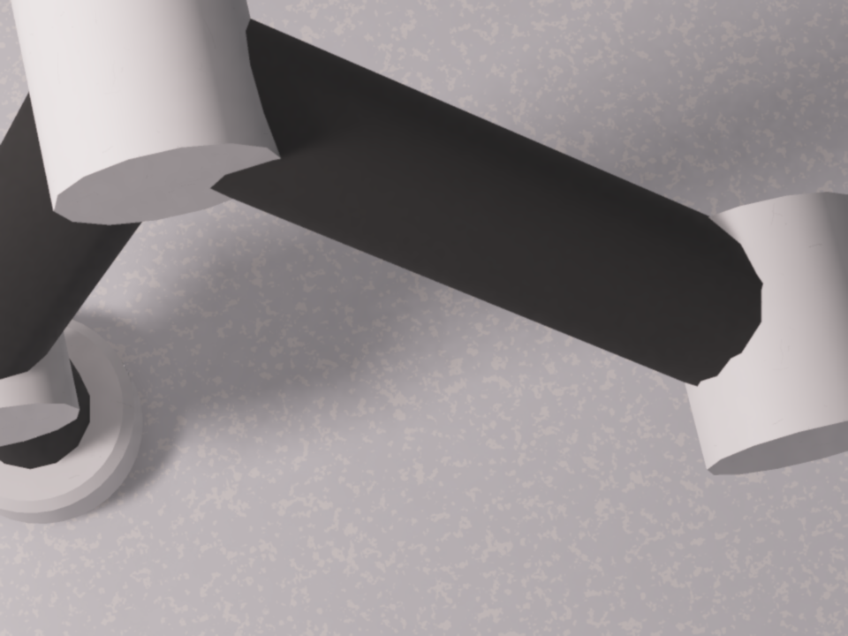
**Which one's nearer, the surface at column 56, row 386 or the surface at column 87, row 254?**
That's the surface at column 87, row 254.

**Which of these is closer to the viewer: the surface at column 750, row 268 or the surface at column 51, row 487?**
The surface at column 750, row 268 is closer to the camera.

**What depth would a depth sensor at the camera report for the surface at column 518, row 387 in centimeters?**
I'd estimate 110.7cm.

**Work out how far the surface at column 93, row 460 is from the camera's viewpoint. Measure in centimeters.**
Close to 106.7cm.

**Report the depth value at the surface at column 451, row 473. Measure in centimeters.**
Close to 110.0cm.

